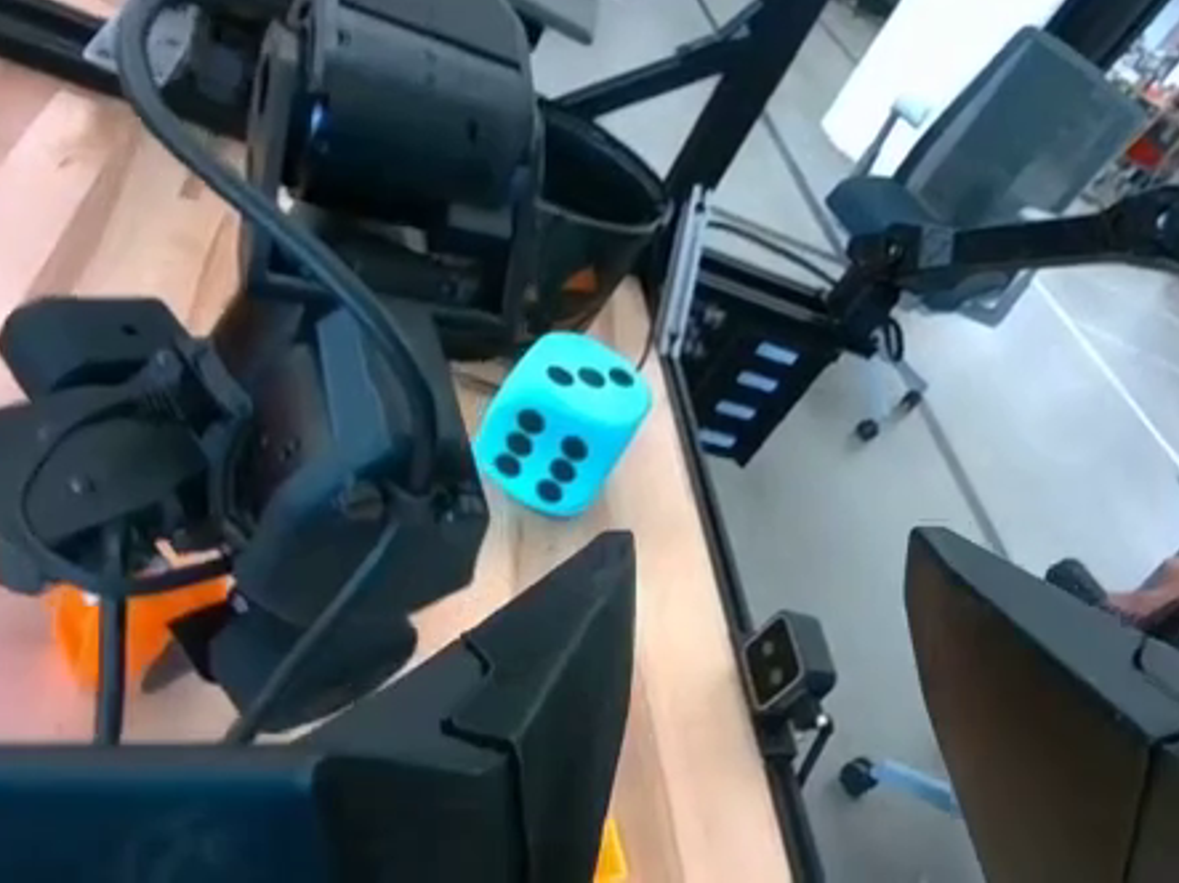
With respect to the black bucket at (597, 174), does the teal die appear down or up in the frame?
down
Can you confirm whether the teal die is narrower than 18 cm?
yep
